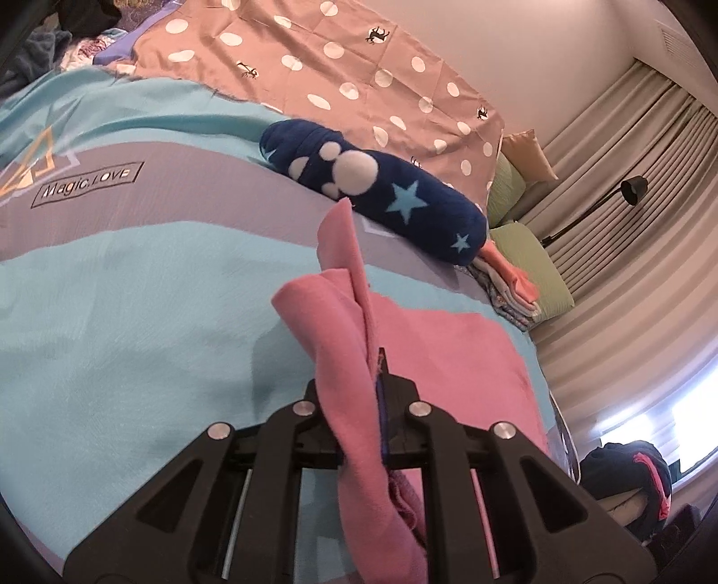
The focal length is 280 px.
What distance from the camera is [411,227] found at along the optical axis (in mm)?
359

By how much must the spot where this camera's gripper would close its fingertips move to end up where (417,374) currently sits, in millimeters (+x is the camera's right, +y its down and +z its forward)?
(48, 40, 85)

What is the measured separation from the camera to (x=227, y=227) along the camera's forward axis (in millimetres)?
197

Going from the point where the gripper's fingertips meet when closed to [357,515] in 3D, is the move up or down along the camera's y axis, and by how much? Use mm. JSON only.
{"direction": "down", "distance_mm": 43}

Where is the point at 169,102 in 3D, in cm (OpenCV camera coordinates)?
(-29.8, -28.5, 28.2)

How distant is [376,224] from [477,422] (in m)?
0.264

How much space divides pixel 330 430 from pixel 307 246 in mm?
180

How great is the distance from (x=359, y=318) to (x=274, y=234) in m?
0.143

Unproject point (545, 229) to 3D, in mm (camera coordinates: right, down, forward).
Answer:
(1041, -302, 1261)

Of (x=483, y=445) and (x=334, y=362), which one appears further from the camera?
(x=334, y=362)

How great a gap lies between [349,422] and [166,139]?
0.377 metres

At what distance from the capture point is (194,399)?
117 millimetres

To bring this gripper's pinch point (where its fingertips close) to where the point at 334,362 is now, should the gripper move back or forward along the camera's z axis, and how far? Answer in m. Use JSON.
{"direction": "back", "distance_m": 0.042}

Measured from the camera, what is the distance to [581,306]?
3.378 ft

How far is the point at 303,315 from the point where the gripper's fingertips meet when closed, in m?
0.043

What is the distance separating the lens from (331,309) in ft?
0.325

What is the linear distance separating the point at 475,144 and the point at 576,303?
0.909 meters

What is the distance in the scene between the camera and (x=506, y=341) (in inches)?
14.76

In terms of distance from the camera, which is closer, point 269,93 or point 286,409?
point 286,409

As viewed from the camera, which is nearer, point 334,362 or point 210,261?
point 334,362

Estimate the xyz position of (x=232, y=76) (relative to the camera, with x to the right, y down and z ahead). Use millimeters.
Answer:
(-272, -443, 417)

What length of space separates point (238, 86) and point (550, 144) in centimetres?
169.2

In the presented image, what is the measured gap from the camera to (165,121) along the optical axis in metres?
0.271

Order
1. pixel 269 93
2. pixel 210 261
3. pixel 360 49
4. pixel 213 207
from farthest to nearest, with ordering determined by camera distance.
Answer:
pixel 360 49 > pixel 269 93 > pixel 213 207 > pixel 210 261

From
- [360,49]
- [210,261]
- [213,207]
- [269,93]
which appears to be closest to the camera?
[210,261]

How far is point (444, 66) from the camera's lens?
81.2 centimetres

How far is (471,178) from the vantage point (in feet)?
3.370
